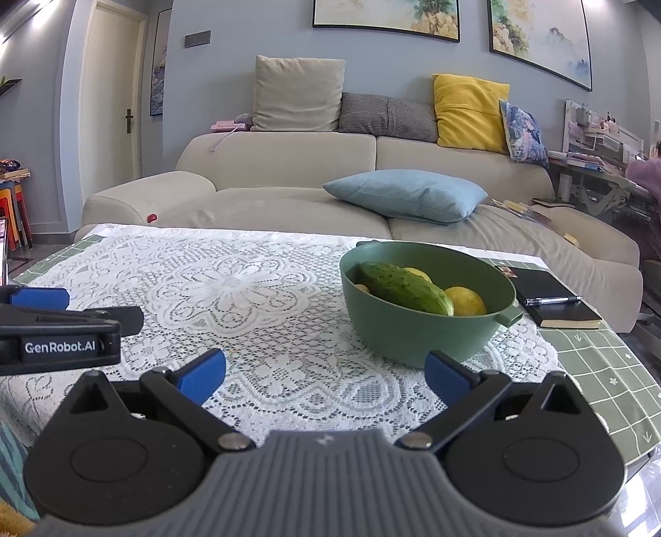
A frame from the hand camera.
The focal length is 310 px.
Work out how far the cucumber located at [407, 289] is from the camera's viewpoint.

27.3 centimeters

How much more distant from the viewpoint is the black notebook located at [554, 295] than the green bowl located at [413, 331]?

17.1 centimeters

Can you tell how far the point at [257, 134] is from the camera?

136.8 centimeters

Does the point at [186, 35] sit beyond the 300 centimeters mark from the camera?

no

